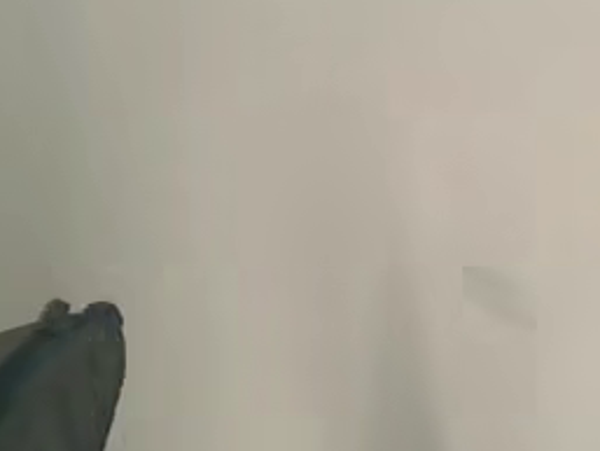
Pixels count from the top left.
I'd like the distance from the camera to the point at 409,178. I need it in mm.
187 millimetres
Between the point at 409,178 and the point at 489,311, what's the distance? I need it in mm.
32 millimetres
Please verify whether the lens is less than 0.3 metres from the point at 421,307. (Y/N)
Y
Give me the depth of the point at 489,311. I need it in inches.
6.9 inches
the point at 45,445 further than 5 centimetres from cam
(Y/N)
Y
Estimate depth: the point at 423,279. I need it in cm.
17.8 centimetres
